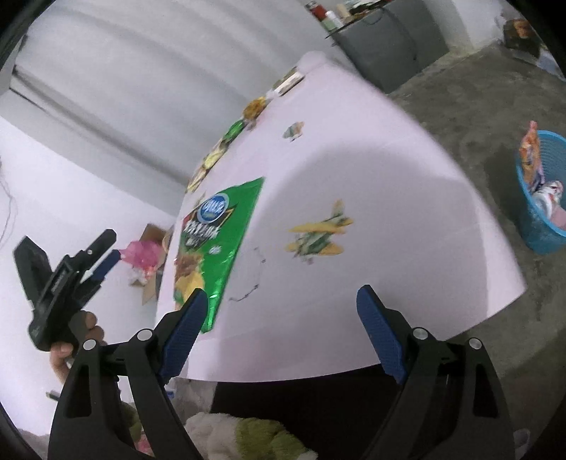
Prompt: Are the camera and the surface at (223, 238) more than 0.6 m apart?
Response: nope

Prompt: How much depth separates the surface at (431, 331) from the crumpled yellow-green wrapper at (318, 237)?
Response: 0.099 m

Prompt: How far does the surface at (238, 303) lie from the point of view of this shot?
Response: 0.247 m

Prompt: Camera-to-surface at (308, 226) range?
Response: 0.212 m

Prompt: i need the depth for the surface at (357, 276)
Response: 0.153 m

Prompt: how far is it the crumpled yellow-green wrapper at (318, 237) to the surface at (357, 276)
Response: 0.057 m

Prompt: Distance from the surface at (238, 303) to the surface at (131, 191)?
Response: 1.245 m

